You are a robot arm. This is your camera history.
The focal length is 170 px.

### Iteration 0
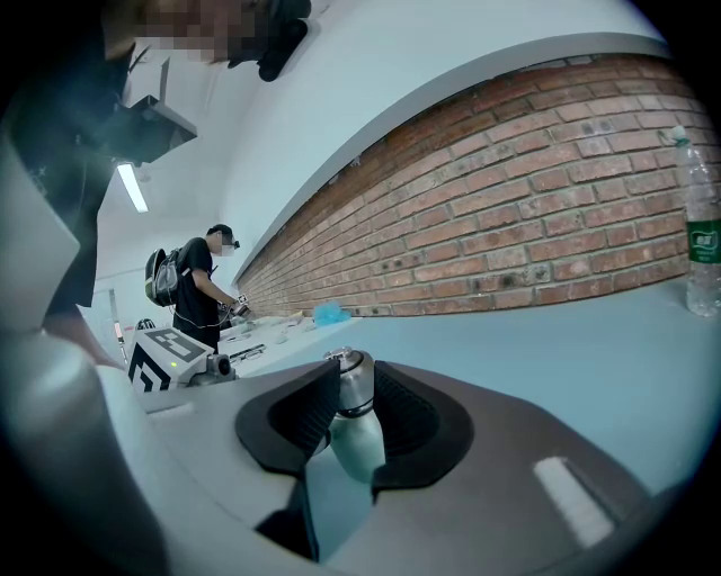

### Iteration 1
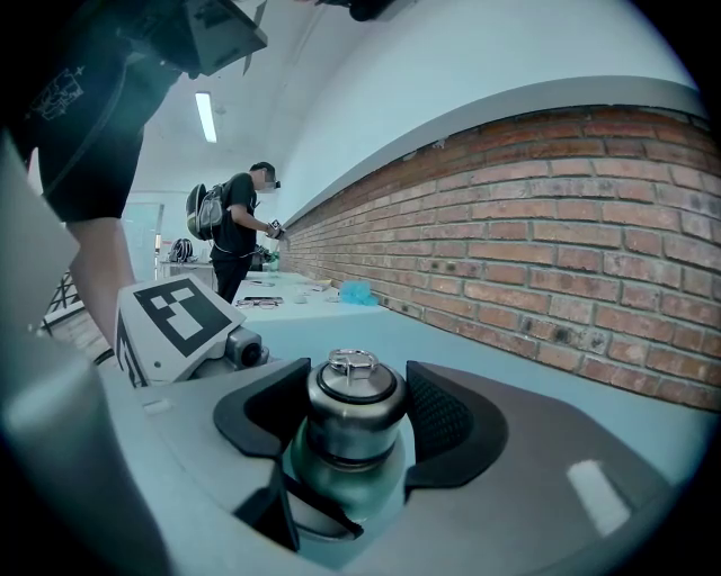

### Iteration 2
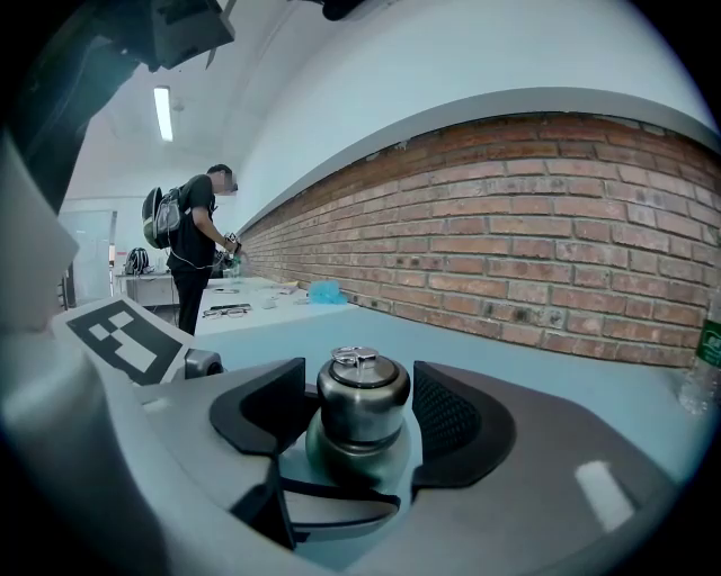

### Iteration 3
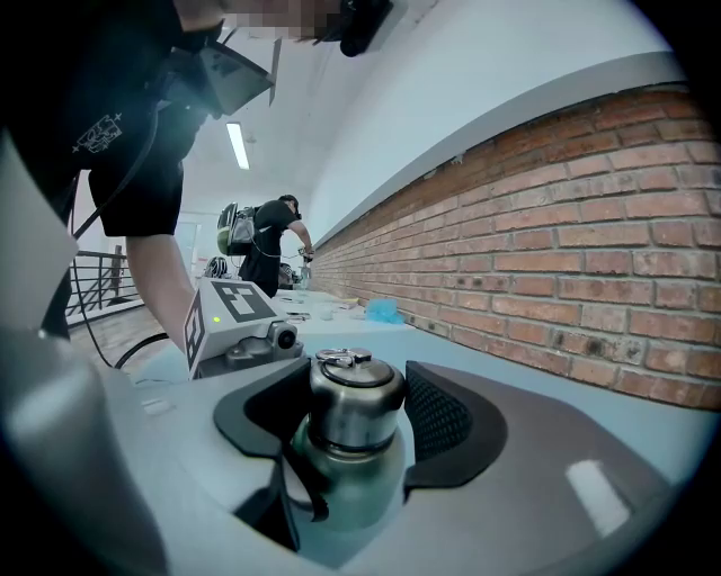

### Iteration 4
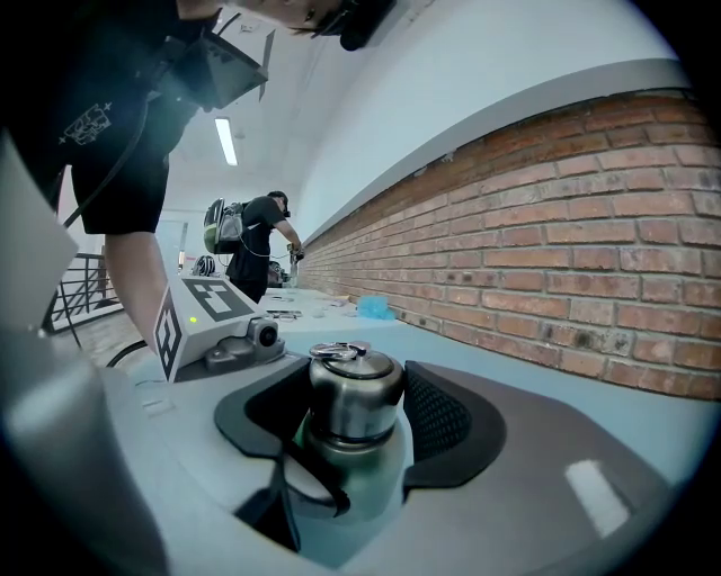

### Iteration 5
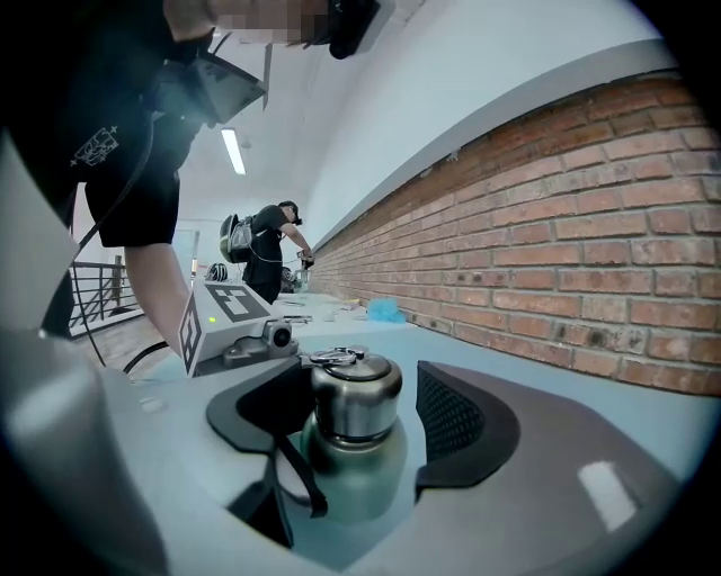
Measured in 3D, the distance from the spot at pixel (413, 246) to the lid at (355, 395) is 72.2 cm.
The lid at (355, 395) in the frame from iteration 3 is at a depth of 7.0 cm.
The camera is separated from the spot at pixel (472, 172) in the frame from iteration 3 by 44.9 cm.
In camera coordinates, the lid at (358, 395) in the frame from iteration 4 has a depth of 7.0 cm.
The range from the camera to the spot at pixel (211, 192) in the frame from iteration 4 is 257.4 cm.
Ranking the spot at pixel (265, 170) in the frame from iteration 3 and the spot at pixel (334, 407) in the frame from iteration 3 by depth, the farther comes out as the spot at pixel (265, 170) in the frame from iteration 3.
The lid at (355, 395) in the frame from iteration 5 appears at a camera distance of 7.0 cm.
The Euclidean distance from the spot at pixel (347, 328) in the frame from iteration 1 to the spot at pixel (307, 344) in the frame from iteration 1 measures 14.2 cm.
